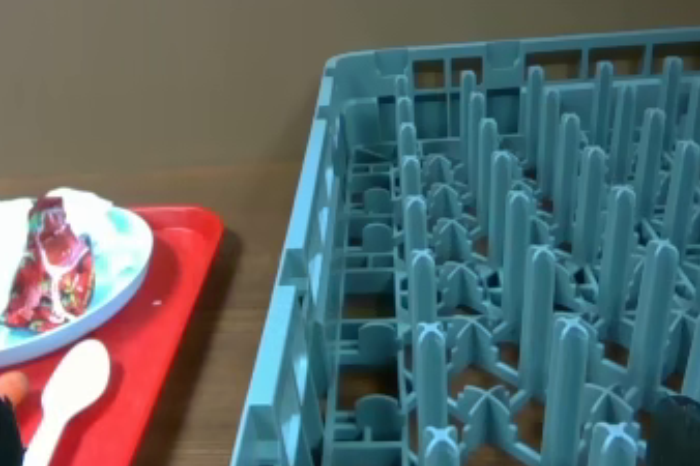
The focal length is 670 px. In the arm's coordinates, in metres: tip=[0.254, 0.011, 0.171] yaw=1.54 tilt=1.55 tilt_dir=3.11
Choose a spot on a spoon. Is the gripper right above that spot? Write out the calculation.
Spoon: at (50, 413)
Going straight down, the gripper lands: below the image
Offset right in the image ≈ -0.163 m
Offset up in the image ≈ 0.191 m
Image right, in the arm's axes = (cos(yaw), sin(yaw)) = (cos(1.54), sin(1.54)) = (0.031, 1.000)
Image up, in the arm's axes = (-sin(yaw), cos(yaw)) = (-1.000, 0.031)
Move = offset right * image right + offset up * image up = -0.163 * (0.031, 1.000) + 0.191 * (-1.000, 0.031) = (-0.196, -0.157) m
Goal = tip + move = (0.254, 0.011) + (-0.196, -0.157) = (0.058, -0.146) m
Length of the move = sqrt((-0.196)^2 + (-0.157)^2) = 0.251 m
Lined up (within 0.02 m)? 0.251 >= 0.02, so no
